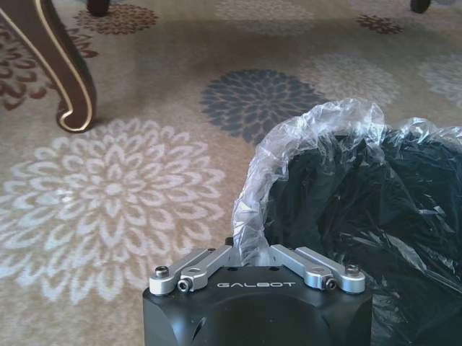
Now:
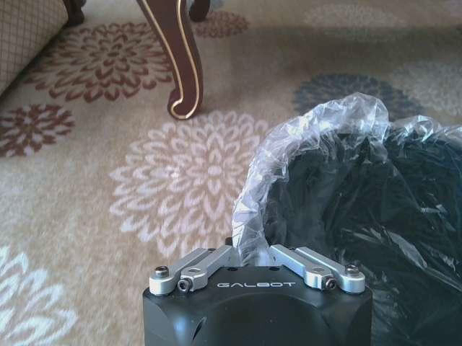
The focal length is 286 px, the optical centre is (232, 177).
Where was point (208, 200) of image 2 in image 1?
[105, 223]
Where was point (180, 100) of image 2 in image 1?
[70, 111]
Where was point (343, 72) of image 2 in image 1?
[253, 68]
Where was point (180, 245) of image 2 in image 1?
[70, 283]
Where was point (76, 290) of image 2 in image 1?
out of view
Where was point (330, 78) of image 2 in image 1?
[240, 75]
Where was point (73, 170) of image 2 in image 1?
out of view
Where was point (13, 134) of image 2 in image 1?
out of view
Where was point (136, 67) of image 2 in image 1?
[21, 72]
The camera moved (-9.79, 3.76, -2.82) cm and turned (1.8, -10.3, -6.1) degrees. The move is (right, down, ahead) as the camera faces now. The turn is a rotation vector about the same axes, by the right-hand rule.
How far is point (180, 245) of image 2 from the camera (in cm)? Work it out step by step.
Same point in image 1: (70, 283)
Lens distortion: small
Corrected for the turn = (70, 283) rotated by (-1.8, 10.3, 6.1) degrees = (121, 270)
Shift in x = 121 − 180 = -59 px
Pixels from centre = 121 − 232 = -111 px
Depth = (focal length × move right − pixels from centre × move ahead) / shift = (286 × (-9.79) − (-111) × (-2.82)) / (-59) = (-2799.94 − 313.02) / (-59) = -3112.96 / (-59) = 52.8 cm
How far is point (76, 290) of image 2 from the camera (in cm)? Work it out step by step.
Same point in image 1: out of view, so can't triangulate
Depth by eye ≈ 46.2 cm
